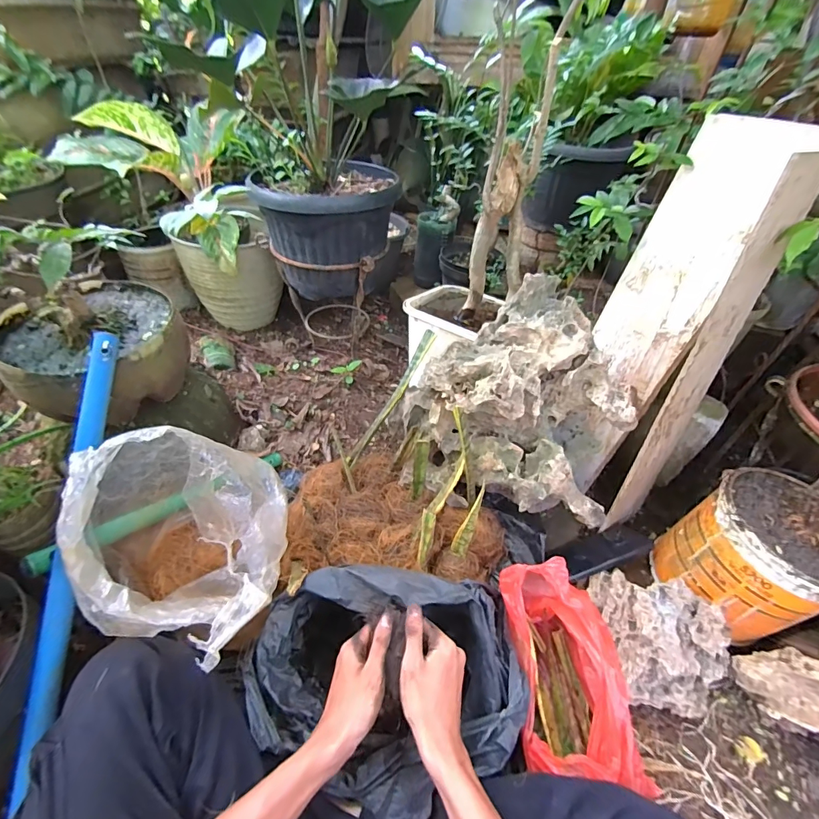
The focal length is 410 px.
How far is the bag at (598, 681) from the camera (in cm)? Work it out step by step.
Edges: (558, 556), (631, 790)
Physical span ≈ 30.8 cm
Span in pixels = √((631 - 558)² + (790 - 556)²) = 245 px
Depth = focal length · physical span / span in pixels = 410 · 30.8 / 245 = 51.5 cm
